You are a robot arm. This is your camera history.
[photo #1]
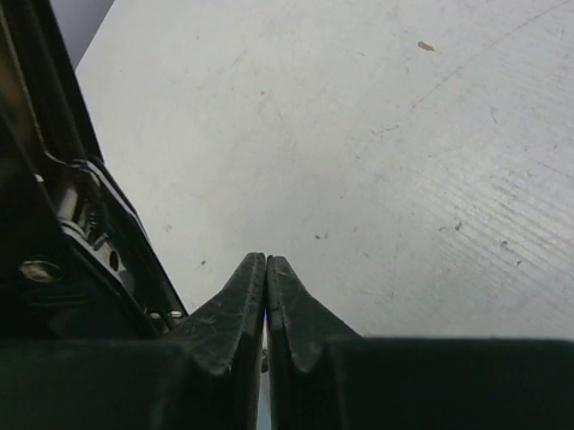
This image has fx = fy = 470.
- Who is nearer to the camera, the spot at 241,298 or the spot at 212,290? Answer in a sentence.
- The spot at 241,298 is closest.
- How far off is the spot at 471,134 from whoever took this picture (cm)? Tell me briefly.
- About 25.3 cm.
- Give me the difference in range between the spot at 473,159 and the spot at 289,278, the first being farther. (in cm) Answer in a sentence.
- My estimate is 12.9 cm.
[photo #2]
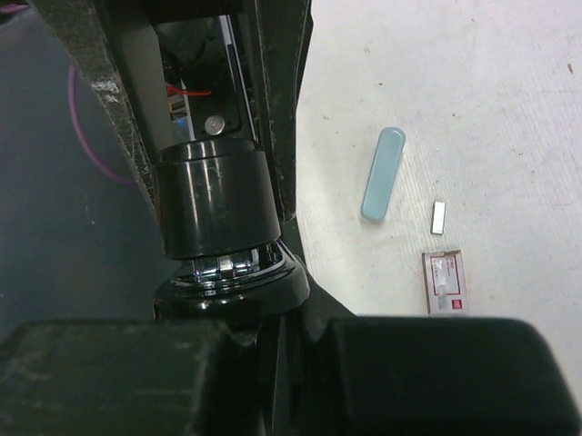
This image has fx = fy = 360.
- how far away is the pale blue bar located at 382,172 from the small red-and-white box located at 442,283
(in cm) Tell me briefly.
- Approximately 13.6 cm.
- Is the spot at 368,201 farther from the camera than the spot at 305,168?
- no
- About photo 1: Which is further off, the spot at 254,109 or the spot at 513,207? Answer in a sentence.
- The spot at 254,109 lies farther out.
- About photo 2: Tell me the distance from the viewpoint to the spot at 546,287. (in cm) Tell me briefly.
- Roughly 36.9 cm.
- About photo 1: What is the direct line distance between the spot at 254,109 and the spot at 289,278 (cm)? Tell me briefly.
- Roughly 25.3 cm in a straight line.
